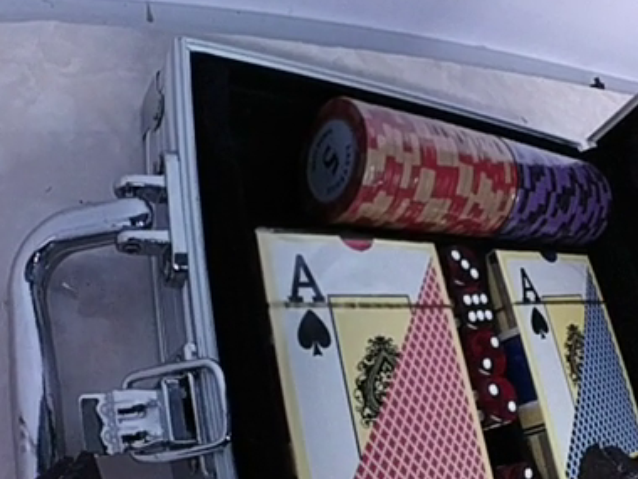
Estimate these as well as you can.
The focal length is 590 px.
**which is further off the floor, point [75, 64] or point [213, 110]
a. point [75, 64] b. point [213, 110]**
b

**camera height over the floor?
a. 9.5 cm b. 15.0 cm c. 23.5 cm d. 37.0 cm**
b

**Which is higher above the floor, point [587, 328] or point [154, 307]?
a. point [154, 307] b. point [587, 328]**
b

